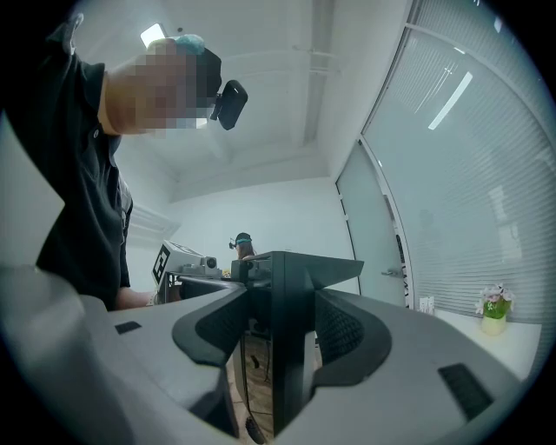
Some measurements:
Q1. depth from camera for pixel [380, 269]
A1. 1092 mm.

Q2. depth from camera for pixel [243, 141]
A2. 2288 mm.

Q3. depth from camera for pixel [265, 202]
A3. 2059 mm.

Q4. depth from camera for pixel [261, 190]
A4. 2136 mm.

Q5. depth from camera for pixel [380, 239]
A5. 1066 mm.

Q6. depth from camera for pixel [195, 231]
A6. 2021 mm.

